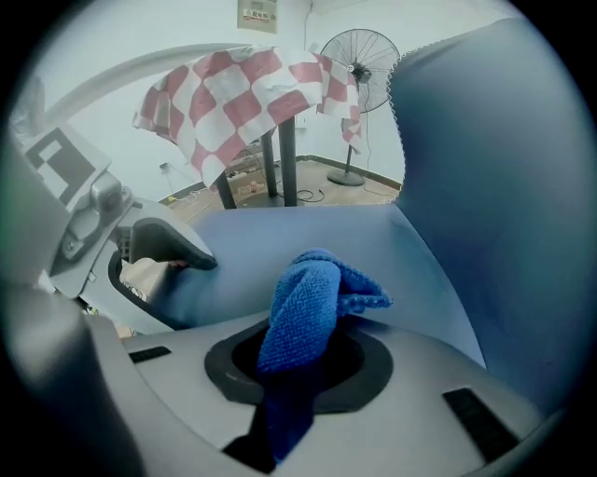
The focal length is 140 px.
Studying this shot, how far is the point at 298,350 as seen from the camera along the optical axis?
0.06m

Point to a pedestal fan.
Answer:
[358,66]

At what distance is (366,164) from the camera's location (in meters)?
1.43

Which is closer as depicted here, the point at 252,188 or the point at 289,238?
the point at 289,238

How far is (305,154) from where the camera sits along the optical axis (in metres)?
1.87

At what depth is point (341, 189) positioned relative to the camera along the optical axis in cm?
127.0

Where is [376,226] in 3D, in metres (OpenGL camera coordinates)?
(0.110, 0.017, -0.197)

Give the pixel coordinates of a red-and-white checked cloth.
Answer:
(243,88)

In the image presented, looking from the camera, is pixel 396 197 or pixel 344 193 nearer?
pixel 396 197

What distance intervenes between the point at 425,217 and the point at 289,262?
0.20 m

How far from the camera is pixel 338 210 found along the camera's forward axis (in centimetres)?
22.8

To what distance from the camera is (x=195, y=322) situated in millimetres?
105

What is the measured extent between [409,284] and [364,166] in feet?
5.63

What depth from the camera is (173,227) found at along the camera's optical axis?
0.372ft

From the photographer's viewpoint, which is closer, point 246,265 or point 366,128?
point 246,265

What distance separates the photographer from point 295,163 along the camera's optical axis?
655mm

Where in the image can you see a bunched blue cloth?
(304, 312)

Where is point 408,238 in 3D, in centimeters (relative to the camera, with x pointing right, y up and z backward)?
(15.4, 0.0, -17.8)

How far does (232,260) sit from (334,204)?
1.03 metres

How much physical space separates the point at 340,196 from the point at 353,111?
855 mm
